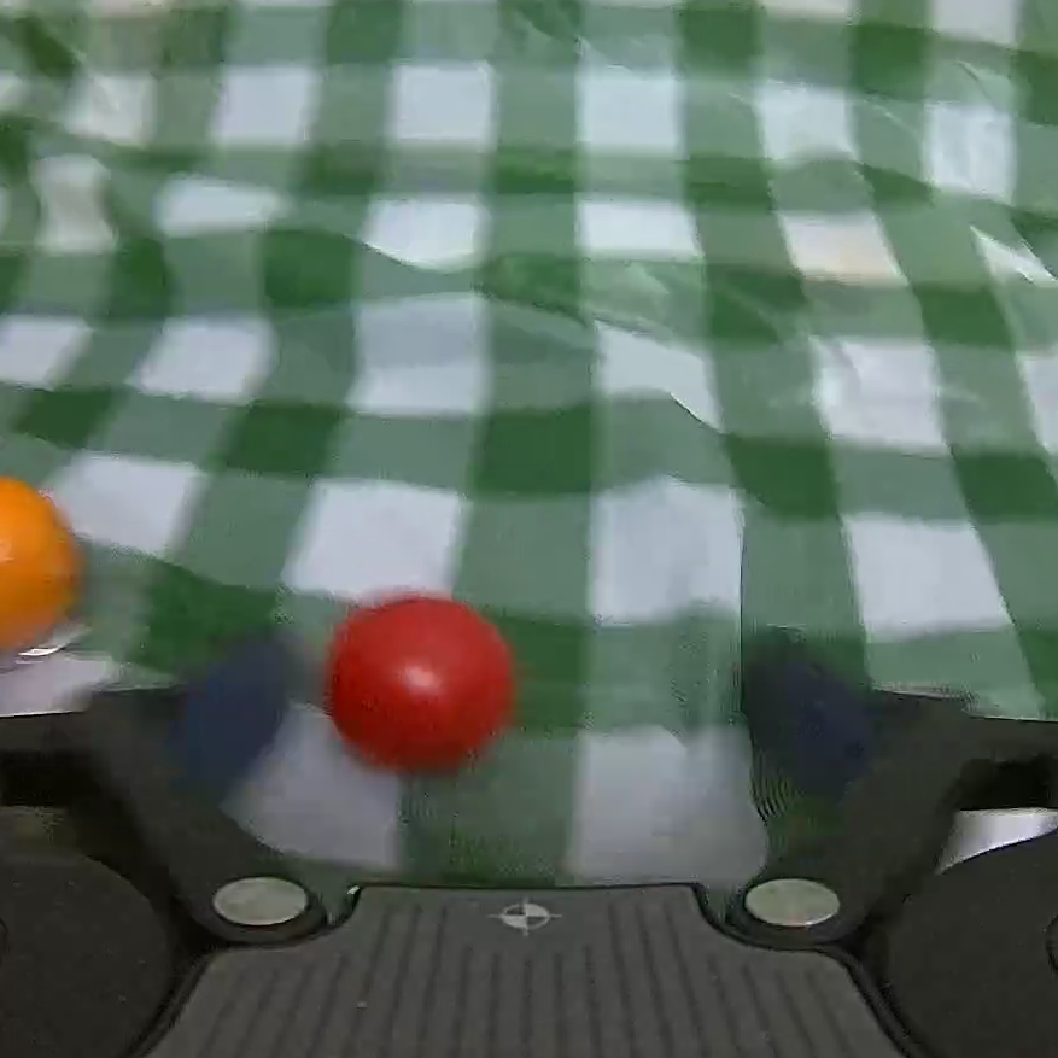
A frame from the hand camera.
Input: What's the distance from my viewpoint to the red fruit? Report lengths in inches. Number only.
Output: 5.1
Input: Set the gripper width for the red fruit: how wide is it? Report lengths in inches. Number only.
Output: 1.2
